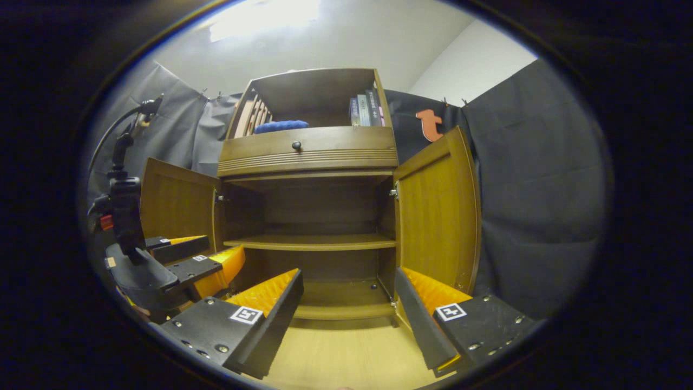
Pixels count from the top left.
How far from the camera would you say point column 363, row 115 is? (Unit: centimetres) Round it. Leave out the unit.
62
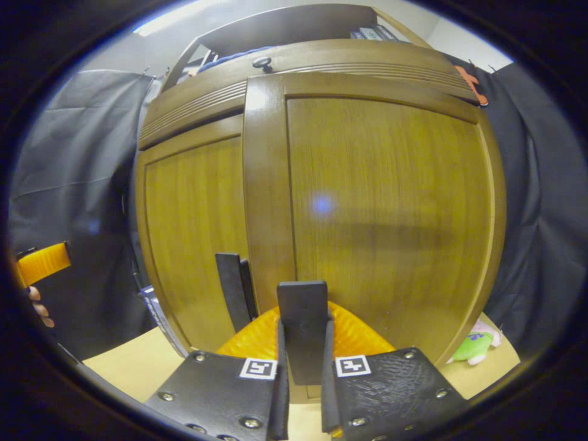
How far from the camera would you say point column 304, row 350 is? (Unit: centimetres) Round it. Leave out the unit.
11
